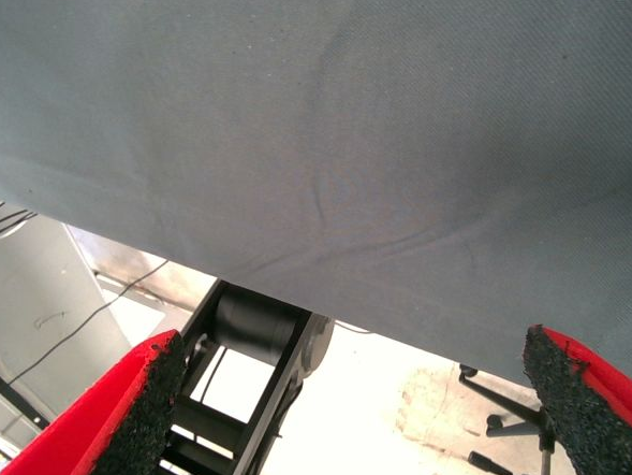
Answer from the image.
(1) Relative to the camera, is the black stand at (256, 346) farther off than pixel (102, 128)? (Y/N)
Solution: Y
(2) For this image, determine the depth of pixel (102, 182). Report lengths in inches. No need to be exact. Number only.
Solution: 11
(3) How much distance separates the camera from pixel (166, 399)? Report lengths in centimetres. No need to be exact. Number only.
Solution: 9
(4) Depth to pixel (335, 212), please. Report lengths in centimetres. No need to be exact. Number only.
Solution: 22
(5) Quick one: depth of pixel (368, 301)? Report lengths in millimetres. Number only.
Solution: 251
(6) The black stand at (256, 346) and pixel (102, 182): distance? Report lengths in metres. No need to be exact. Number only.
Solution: 0.38
